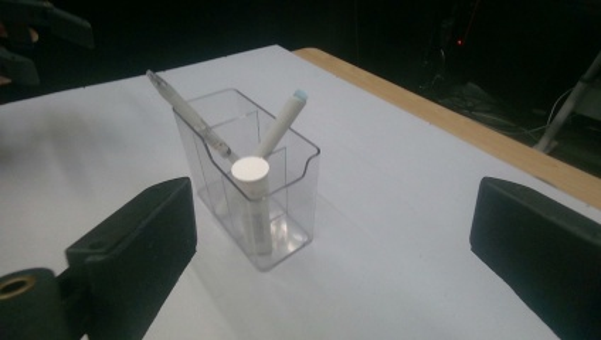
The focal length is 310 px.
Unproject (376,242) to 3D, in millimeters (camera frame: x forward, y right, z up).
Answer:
(284, 70, -68)

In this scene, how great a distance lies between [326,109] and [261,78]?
152 mm

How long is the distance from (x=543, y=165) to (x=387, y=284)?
1.018 feet

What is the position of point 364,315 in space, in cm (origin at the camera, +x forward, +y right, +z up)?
(23.3, 4.9, -11.0)

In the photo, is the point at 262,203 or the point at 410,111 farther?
the point at 410,111

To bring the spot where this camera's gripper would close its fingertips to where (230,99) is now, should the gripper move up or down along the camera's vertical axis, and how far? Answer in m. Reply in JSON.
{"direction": "up", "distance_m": 0.072}

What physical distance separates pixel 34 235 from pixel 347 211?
0.291 metres

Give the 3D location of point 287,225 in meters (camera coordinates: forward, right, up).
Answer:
(0.242, -0.010, -0.044)

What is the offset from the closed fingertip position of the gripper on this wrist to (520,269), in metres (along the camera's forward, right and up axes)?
(-0.038, 0.045, -0.018)

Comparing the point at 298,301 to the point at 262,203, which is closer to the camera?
the point at 262,203

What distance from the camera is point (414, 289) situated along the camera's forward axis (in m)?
0.250

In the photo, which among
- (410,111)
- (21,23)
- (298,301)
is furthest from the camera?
(410,111)

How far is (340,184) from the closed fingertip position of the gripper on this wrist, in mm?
233

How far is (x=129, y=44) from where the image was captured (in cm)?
79.7

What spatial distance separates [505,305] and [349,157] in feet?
0.690

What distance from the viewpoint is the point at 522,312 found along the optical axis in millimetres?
239

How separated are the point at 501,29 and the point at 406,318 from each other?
208.8 centimetres

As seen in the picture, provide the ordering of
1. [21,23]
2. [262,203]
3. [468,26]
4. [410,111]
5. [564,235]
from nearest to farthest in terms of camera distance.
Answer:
[564,235], [262,203], [21,23], [410,111], [468,26]

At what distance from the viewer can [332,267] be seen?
263 millimetres

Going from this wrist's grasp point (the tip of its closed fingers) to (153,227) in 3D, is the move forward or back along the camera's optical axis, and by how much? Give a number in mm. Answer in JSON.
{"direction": "back", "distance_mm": 45}

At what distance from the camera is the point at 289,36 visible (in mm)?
1321

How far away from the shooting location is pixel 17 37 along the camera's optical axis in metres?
0.306

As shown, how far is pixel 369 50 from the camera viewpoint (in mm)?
1697

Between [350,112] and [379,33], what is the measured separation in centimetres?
141.6

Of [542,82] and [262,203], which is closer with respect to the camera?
[262,203]

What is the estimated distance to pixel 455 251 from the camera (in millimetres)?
280

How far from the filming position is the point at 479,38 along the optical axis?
6.282 ft
